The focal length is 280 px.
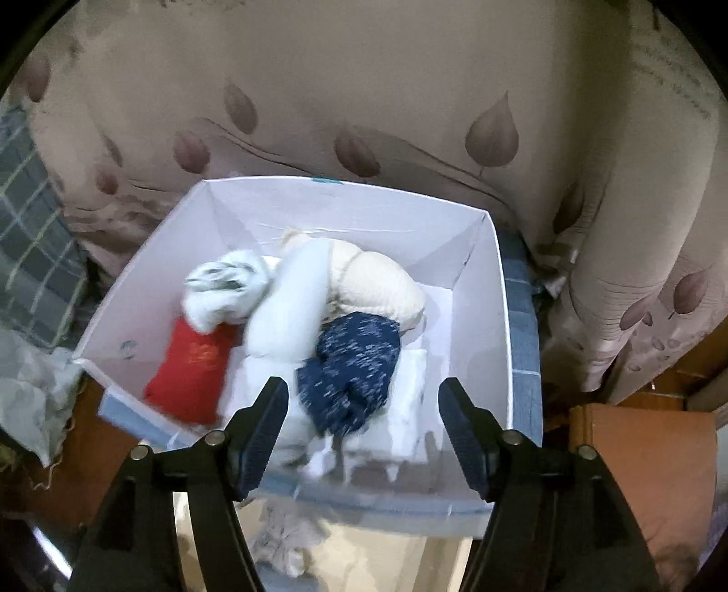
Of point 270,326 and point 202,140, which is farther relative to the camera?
point 202,140

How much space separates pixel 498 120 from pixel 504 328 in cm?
19.1

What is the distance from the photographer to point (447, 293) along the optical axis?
299 millimetres

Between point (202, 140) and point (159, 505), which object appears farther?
point (202, 140)

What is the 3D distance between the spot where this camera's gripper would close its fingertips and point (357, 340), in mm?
61

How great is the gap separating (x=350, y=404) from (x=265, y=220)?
0.216 m

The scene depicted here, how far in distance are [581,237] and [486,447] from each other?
35.9 centimetres

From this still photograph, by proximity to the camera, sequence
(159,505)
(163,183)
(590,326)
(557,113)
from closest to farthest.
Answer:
(159,505) → (557,113) → (590,326) → (163,183)

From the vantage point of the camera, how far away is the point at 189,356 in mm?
197

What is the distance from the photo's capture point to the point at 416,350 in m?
0.201

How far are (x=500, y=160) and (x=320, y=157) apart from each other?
208 millimetres

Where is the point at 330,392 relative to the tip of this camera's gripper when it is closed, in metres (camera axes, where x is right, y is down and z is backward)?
(-0.021, 0.013, -0.035)

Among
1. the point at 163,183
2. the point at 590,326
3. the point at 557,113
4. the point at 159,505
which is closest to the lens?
the point at 159,505

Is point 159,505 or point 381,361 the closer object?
point 159,505

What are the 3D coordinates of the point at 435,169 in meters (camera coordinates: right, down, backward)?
(0.078, -0.152, -0.271)

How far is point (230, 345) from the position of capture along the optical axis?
22.6 cm

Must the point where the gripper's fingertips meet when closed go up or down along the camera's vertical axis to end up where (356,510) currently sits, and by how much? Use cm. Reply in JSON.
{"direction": "down", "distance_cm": 11.5}

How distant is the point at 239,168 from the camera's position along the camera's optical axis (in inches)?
14.24

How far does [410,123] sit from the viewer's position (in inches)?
8.91

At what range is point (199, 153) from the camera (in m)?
0.335

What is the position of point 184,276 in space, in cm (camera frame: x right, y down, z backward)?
(-18.1, -3.4, -24.4)

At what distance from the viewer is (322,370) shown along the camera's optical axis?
0.177 meters

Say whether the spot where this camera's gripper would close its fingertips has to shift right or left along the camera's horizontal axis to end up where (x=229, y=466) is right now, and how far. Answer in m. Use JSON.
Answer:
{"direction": "left", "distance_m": 0.037}

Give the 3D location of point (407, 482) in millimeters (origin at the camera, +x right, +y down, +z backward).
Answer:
(34, 131, -184)

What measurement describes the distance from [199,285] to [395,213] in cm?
17.8

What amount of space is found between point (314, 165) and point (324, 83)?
0.125 m

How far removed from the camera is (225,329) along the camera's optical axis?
0.721ft
